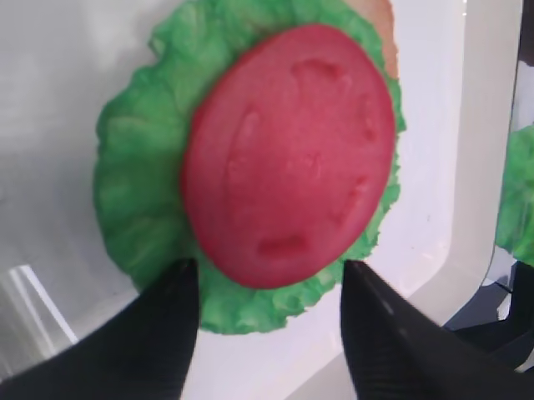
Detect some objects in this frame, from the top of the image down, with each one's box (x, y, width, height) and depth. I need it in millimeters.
green lettuce leaf: [93, 0, 313, 334], 104 mm
white tray: [0, 0, 521, 400], 106 mm
red tomato slice: [181, 24, 214, 264], 122 mm
green lettuce leaf: [496, 126, 38, 139], 278 mm

